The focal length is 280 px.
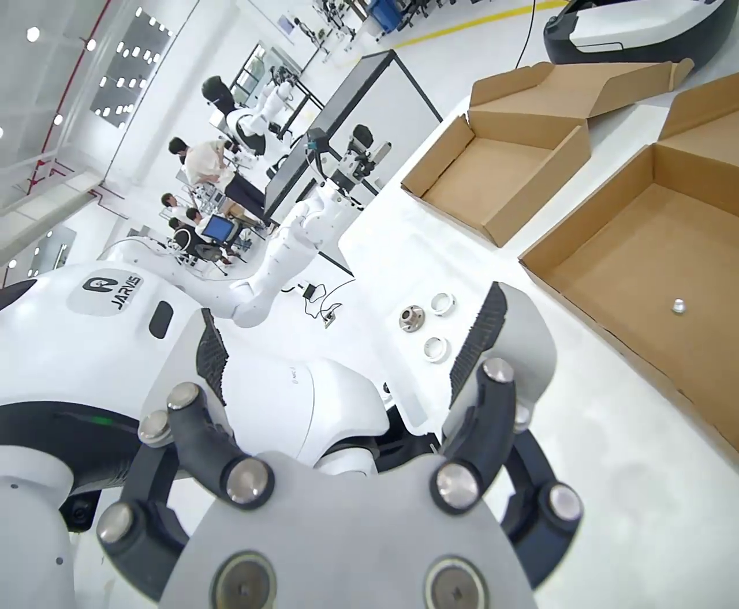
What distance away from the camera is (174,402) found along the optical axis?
0.075m

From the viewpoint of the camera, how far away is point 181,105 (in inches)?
202.08

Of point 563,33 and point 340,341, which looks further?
point 340,341

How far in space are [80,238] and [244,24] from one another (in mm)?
5088

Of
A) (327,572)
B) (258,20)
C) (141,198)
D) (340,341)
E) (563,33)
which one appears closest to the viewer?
(327,572)

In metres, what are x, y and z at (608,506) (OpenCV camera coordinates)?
(0.262, 0.215, 0.255)

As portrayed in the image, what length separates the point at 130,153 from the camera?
5.316m

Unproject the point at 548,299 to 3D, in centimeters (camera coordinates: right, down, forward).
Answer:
(27.9, 0.5, 38.7)

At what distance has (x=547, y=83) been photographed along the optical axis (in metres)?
0.614

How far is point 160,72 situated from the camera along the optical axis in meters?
4.755

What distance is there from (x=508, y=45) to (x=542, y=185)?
247.5cm

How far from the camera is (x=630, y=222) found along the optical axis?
34.8 centimetres

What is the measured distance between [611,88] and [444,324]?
454 mm

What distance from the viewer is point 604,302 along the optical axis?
1.093ft

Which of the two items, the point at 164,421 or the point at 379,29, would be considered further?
the point at 379,29

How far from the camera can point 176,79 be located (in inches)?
191.91

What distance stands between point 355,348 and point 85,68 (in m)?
7.127
